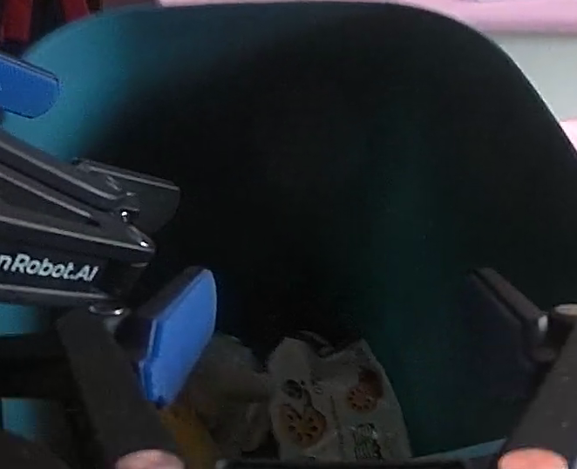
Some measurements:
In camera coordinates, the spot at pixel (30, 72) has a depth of 220 millimeters.
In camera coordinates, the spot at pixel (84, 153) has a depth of 309 millimeters.
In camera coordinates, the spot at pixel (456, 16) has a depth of 312 millimeters.
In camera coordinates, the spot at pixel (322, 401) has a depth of 437 millimeters.
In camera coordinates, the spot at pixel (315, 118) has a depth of 340 millimeters.
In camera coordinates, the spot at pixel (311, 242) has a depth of 408 millimeters.
